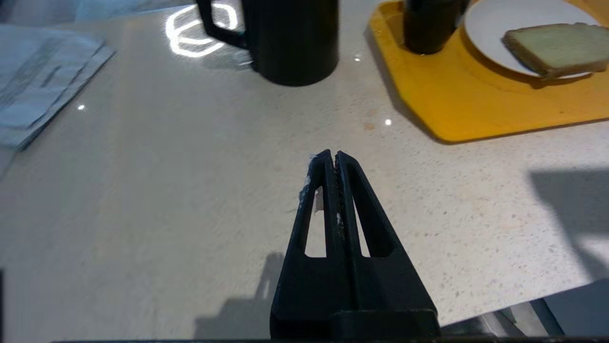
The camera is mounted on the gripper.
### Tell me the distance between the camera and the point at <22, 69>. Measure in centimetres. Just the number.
47.2

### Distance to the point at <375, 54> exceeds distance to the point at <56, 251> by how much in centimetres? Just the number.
15.1

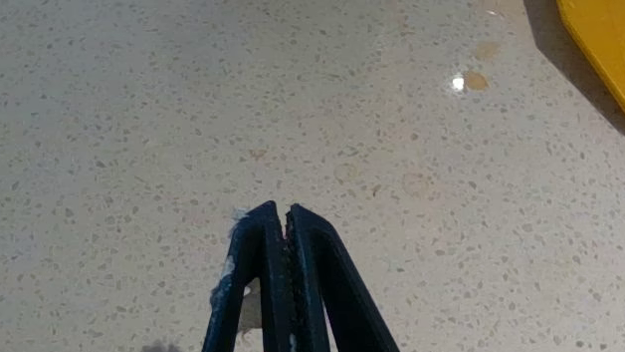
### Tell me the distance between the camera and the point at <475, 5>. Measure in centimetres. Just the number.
42.7

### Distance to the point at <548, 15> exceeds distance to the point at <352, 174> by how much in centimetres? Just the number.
7.3

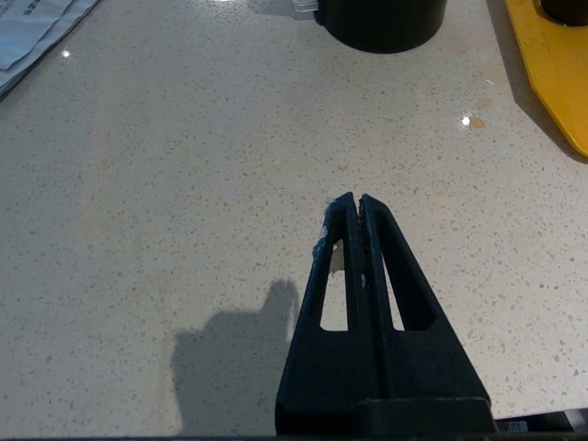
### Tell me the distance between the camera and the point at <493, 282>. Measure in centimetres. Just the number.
29.7

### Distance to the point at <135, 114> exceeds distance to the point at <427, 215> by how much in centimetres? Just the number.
6.3

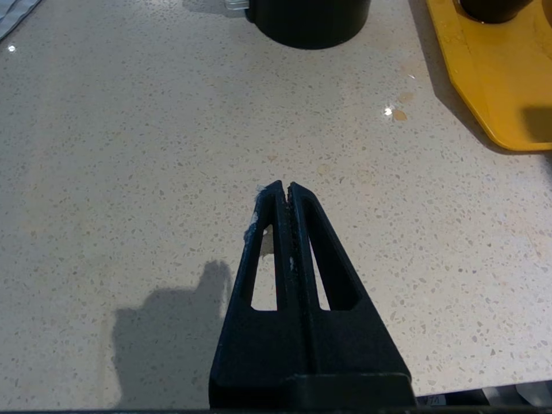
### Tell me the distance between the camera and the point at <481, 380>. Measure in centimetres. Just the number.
28.1

